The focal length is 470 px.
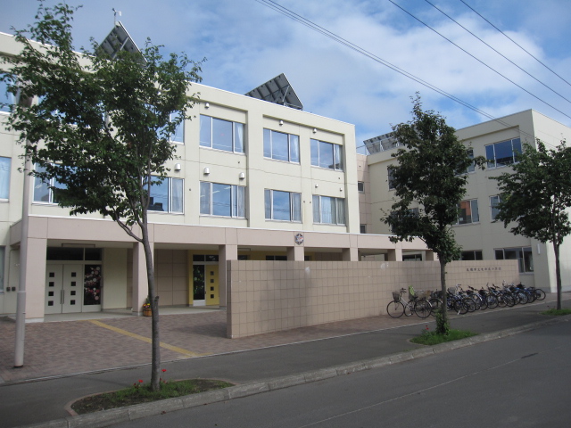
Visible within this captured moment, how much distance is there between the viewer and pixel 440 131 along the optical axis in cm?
1303

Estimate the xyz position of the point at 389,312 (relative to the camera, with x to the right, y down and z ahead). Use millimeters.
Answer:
(4112, 3900, 18781)

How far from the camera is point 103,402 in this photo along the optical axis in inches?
276

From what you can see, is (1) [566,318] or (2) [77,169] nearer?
(2) [77,169]

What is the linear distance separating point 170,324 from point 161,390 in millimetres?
9541

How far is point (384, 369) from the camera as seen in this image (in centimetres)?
962

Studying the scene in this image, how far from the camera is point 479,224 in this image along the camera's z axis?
32.3 m

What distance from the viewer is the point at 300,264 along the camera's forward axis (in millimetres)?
15828

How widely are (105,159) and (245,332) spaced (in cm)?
801

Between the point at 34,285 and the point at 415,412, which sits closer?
the point at 415,412

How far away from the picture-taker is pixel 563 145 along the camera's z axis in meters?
19.3

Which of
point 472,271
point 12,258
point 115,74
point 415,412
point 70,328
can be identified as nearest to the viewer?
point 415,412

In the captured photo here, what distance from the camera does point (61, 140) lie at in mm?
7266

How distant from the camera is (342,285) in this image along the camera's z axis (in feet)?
56.9

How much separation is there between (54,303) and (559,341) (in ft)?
61.0

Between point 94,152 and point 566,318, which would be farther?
point 566,318

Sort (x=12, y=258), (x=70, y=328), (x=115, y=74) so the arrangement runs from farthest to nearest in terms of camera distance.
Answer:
(x=12, y=258) → (x=70, y=328) → (x=115, y=74)

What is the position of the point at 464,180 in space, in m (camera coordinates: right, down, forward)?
(4.78, -0.89, 12.69)

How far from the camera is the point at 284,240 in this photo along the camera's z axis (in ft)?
77.7

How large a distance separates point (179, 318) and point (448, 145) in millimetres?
11546

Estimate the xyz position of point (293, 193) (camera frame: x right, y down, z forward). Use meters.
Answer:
(0.48, -1.18, 26.69)

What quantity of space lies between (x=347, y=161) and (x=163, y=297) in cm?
1390

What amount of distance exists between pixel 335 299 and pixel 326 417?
10822 millimetres
